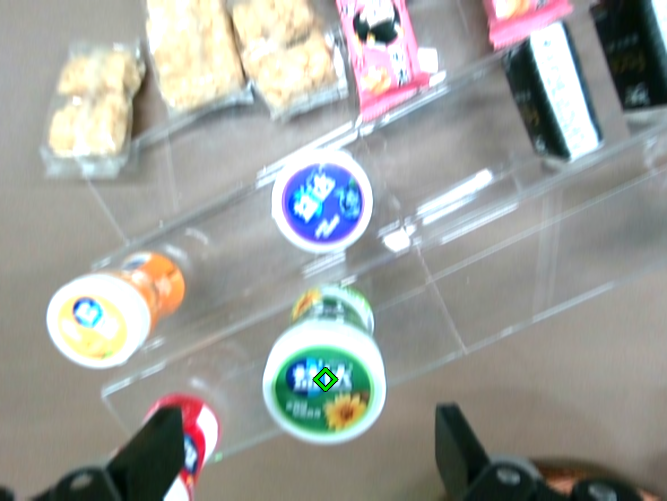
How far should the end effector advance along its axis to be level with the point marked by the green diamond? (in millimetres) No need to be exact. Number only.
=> 36
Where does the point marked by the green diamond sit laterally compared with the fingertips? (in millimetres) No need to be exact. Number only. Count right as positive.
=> 3
